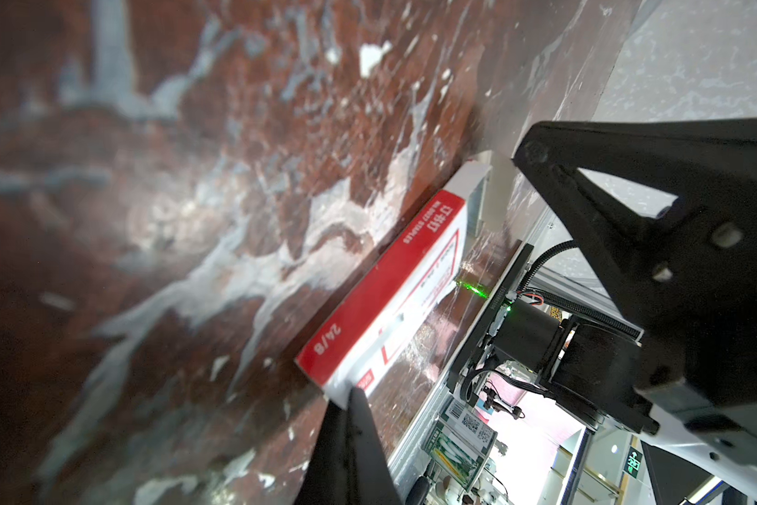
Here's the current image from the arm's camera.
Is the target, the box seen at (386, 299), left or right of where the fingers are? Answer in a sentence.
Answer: To reach the box seen at (386, 299), the hand has to go right.
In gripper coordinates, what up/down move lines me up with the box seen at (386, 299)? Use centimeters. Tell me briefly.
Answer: You'd move 3.4 cm up.
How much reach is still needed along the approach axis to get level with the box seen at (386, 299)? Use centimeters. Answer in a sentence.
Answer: The forward distance from the fingertips along the gripper's axis to the box seen at (386, 299) is 0.6 cm.
